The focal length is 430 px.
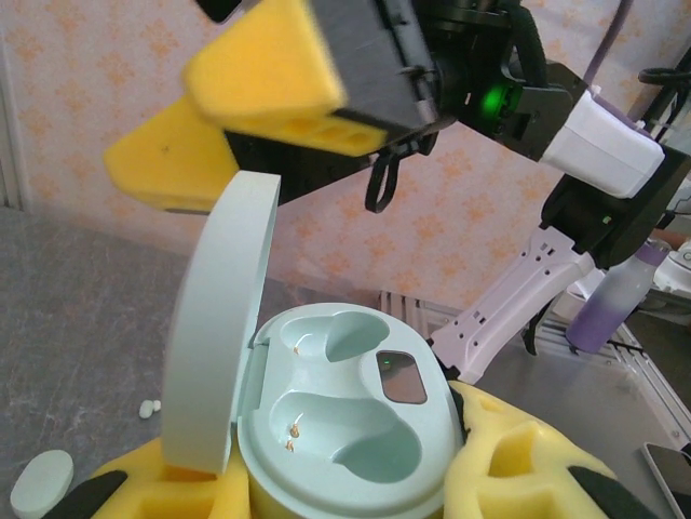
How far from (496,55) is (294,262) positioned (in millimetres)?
629

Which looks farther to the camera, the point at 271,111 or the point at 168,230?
the point at 168,230

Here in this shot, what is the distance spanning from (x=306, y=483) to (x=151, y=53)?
0.751m

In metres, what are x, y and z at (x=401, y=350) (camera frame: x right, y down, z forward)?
(0.013, 0.019, 0.090)

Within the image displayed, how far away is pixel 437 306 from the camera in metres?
0.846

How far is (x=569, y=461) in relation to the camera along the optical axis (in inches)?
2.47

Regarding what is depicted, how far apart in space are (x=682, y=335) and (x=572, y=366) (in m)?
0.657

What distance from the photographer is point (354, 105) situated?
11.5 cm

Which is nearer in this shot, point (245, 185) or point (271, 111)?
point (245, 185)

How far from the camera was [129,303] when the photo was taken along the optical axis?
65.0cm

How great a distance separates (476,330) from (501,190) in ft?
1.110

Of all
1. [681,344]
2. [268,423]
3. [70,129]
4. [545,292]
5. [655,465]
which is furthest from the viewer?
[681,344]

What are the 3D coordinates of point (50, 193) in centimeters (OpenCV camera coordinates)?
(-55.4, -12.9, 80.2)

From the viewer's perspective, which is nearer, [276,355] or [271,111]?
[276,355]

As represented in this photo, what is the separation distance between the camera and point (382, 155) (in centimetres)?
18.4

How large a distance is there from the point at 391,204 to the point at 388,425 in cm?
69.7

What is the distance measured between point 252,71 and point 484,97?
0.189 m

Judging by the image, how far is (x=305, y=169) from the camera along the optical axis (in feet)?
0.648

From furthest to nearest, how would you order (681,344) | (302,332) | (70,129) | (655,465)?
(681,344) > (70,129) > (655,465) > (302,332)

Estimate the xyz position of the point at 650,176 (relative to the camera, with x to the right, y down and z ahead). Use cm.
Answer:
(28.7, -7.8, 38.9)

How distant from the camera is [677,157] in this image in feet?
1.240

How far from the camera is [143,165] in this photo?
0.159 meters

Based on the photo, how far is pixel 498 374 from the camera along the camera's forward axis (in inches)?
28.70
